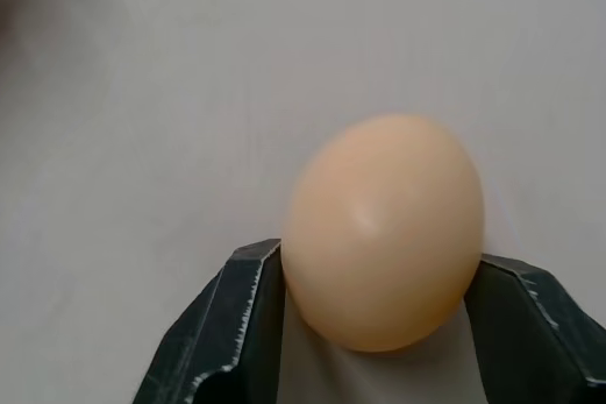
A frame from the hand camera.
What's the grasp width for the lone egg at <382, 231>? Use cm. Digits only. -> 3.8
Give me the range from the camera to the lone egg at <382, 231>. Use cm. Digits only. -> 7.8
